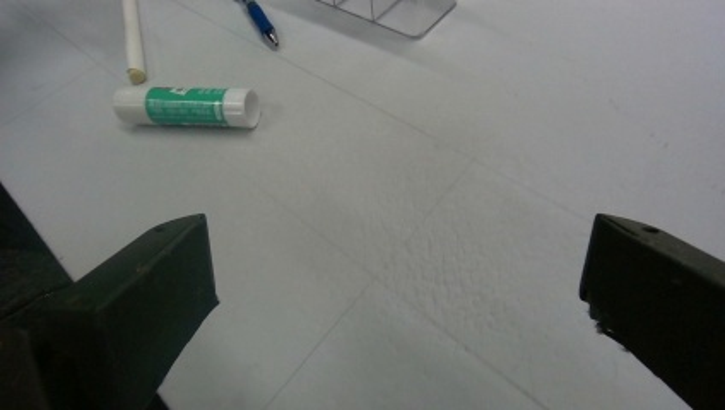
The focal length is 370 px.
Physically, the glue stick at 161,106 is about 10cm in length.
